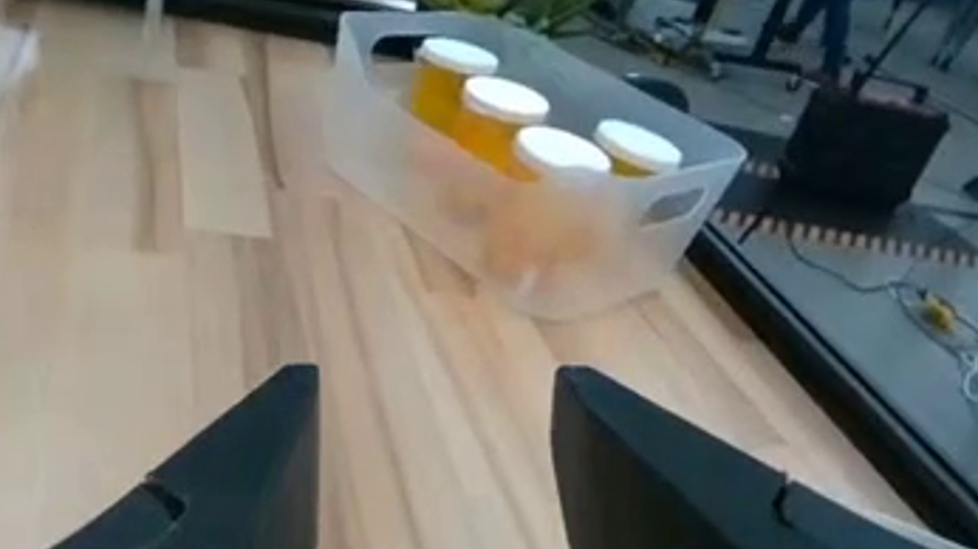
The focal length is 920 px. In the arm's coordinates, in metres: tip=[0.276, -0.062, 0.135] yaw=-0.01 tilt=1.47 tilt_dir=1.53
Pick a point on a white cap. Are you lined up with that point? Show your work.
White cap: pixel (496, 97)
Spot straight below the gripper: below the picture
Error right in the picture ~ 0.075 m
Error up in the picture ~ 0.368 m
Picture right, in the arm's axes = (cos(yaw), sin(yaw)) = (cos(-0.01), sin(-0.01)) = (1.000, -0.010)
Picture up, in the arm's axes = (-sin(yaw), cos(yaw)) = (0.010, 1.000)
Move = error right * picture right + error up * picture up = 0.075 * (1.000, -0.010) + 0.368 * (0.010, 1.000) = (0.079, 0.367) m
Goal = tip + move = (0.276, -0.062) + (0.079, 0.367) = (0.355, 0.305) m
Distance to move = sqrt(0.079**2 + 0.367**2) = 0.375 m
Lined up (within 0.02 m)? 0.375 >= 0.02, so no
